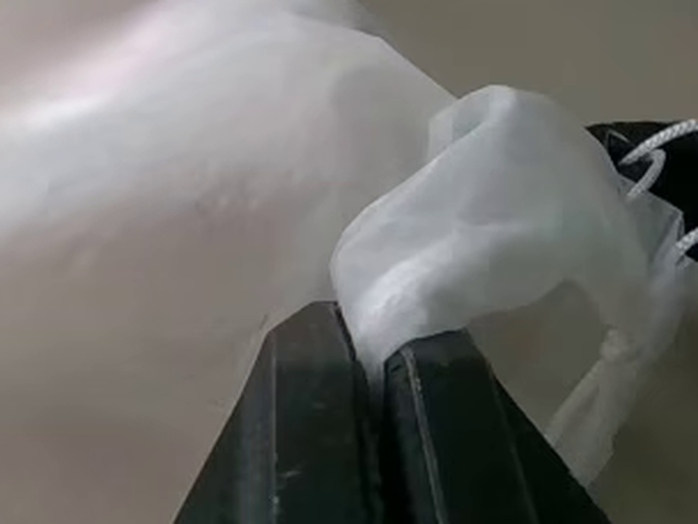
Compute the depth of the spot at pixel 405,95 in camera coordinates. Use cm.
12.1
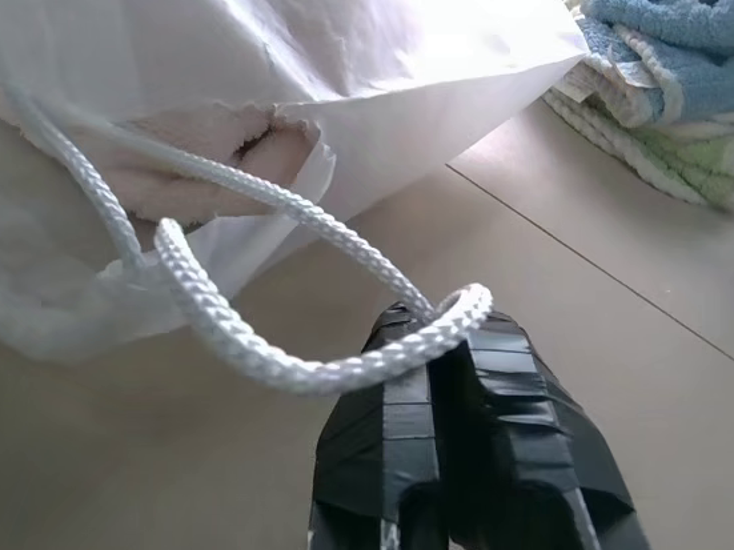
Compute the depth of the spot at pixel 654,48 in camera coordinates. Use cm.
25.5
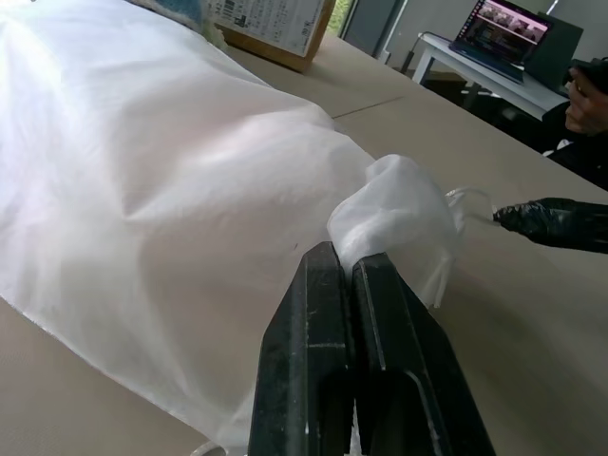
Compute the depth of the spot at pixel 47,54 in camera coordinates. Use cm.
14.9
